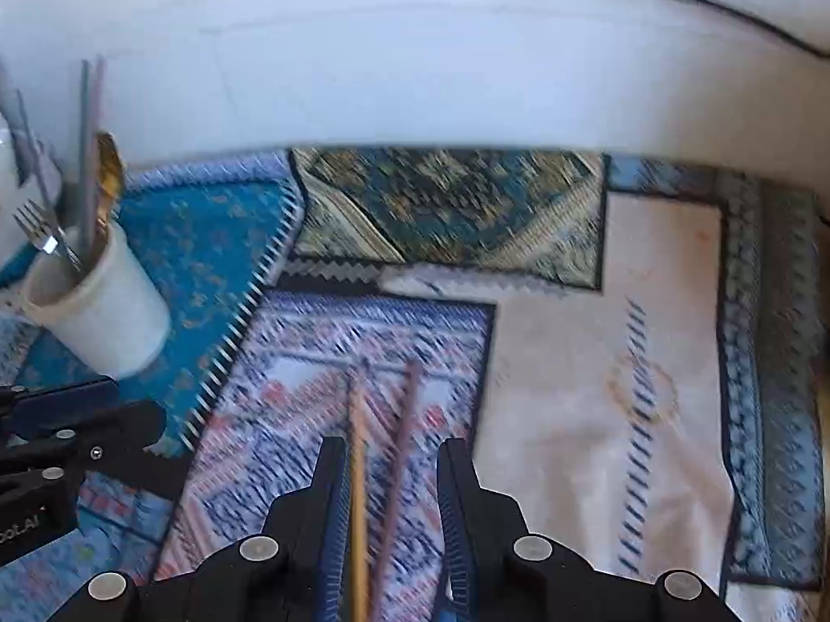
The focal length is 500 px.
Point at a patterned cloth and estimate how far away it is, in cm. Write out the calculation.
Location: (488, 209)
Edge pixels: (444, 264), (449, 149)
Size in pixels = √((449 − 444)² + (264 − 149)²) = 115 px
Real size ≈ 8.6 cm
Depth = focal length × real size / size in pixels = 500 × 8.6 / 115 = 37.4 cm
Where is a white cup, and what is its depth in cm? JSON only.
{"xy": [113, 319], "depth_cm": 30.4}
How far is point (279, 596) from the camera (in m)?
0.070
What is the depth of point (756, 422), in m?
0.256
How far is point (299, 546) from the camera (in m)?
0.082
